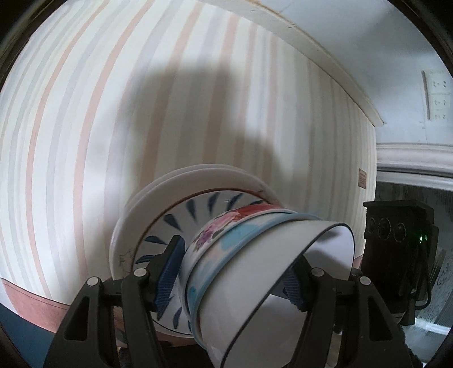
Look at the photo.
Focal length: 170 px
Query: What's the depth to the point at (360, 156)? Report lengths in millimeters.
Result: Approx. 419 mm.
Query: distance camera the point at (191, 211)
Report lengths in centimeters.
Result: Approx. 16.3 cm.
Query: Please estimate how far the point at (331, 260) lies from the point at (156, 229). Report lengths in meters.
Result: Approx. 0.159 m.
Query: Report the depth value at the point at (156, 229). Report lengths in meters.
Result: Approx. 0.151 m.
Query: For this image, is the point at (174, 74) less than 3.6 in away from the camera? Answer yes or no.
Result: No.
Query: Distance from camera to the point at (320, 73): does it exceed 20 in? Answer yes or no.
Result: No.
